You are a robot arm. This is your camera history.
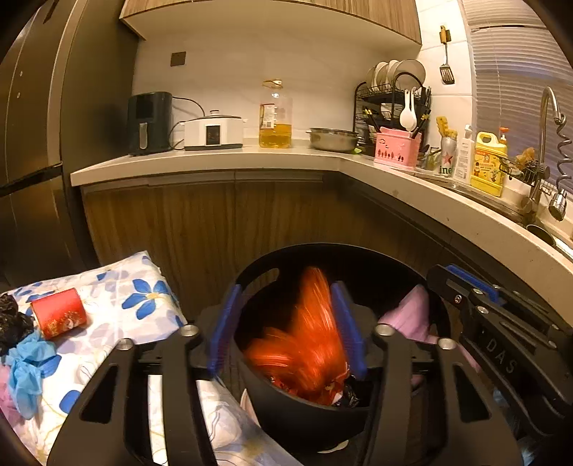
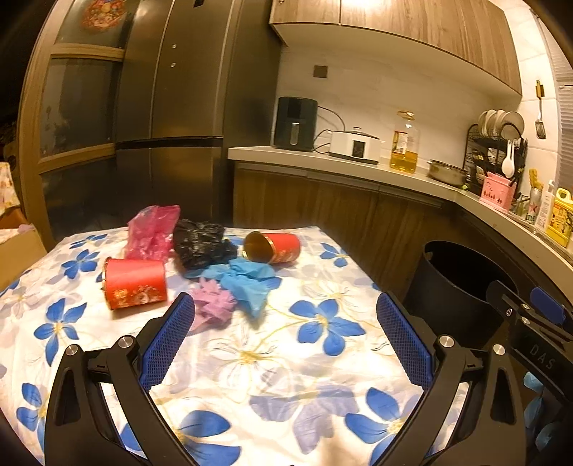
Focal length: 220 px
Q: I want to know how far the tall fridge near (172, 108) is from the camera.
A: about 73.0 cm
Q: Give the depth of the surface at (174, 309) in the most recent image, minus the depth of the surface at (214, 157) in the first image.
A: -52.8 cm
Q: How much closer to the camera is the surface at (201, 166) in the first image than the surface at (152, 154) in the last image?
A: 21.8 cm
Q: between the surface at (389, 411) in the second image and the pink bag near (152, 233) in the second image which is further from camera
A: the pink bag near (152, 233) in the second image
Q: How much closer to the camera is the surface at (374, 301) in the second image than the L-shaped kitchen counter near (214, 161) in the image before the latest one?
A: 29.5 cm
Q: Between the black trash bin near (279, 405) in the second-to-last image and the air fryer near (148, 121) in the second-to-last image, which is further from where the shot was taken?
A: the air fryer
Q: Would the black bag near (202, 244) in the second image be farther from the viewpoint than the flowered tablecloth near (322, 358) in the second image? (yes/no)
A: yes
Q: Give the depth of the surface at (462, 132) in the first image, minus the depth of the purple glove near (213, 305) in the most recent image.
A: 41.9 cm
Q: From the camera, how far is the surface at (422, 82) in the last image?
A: about 96.0 cm
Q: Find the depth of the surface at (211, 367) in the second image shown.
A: about 18.6 cm
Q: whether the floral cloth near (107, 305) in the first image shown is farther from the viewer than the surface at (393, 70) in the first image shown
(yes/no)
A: no
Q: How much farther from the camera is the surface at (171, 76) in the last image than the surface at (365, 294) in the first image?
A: 37.5 cm
